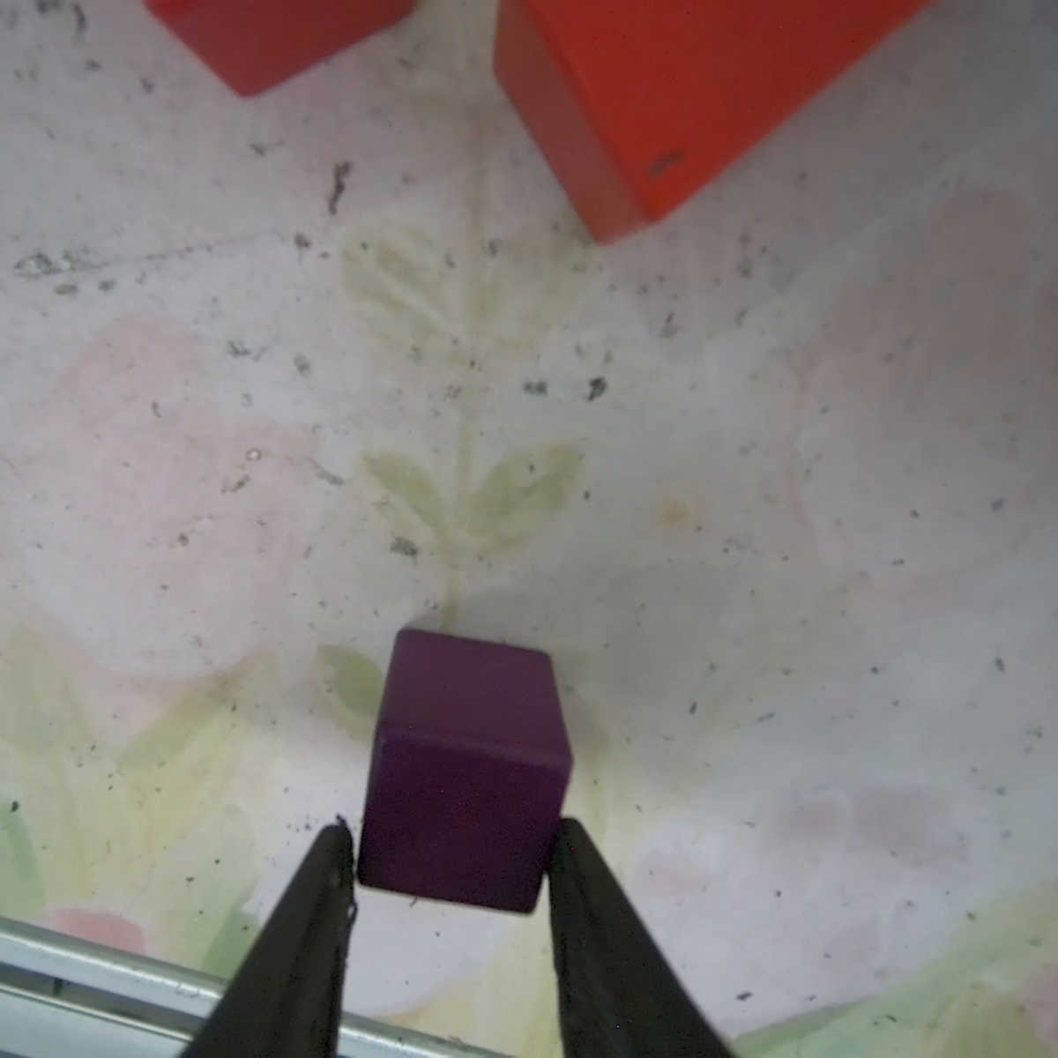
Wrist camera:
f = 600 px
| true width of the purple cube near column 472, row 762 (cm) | 3 |
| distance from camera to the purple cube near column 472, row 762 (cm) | 9 |
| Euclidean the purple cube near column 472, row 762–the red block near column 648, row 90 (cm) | 8 |
